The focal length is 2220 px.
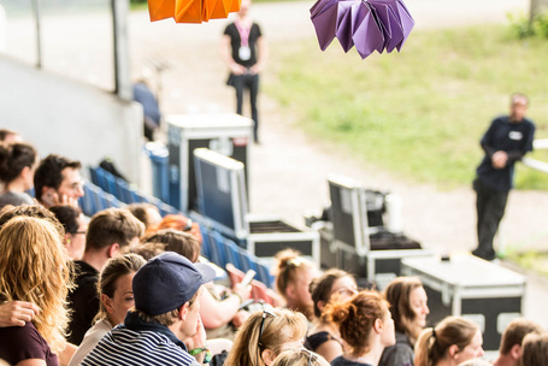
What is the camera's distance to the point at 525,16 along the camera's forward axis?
160ft

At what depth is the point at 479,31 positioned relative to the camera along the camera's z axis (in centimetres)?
4895

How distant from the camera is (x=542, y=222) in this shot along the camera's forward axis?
94.7 ft

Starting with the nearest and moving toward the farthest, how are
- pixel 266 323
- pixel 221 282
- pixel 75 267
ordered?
1. pixel 266 323
2. pixel 75 267
3. pixel 221 282

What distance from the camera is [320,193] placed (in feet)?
104

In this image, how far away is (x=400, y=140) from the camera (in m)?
39.3

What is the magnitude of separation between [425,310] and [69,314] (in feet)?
9.51

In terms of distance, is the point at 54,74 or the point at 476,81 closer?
the point at 54,74

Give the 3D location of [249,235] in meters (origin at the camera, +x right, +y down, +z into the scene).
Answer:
(-0.19, 0.40, 17.16)

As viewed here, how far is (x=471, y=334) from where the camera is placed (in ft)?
33.7

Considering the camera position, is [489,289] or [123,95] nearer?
[489,289]

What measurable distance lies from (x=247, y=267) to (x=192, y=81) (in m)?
29.6

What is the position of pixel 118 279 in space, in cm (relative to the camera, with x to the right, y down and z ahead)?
(-55, 35, 790)

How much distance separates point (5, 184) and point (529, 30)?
35991mm

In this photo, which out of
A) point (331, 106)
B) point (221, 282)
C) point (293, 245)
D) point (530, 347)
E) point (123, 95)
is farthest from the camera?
point (331, 106)

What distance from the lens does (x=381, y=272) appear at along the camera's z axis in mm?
16837

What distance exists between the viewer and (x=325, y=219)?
62.3 feet

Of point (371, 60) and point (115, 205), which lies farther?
point (371, 60)

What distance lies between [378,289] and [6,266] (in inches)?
372

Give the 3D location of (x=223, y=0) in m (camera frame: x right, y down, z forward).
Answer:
(-0.19, -0.69, 8.37)

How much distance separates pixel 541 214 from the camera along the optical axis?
29.6 meters

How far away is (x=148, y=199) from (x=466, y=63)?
93.6ft

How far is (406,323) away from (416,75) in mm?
34175
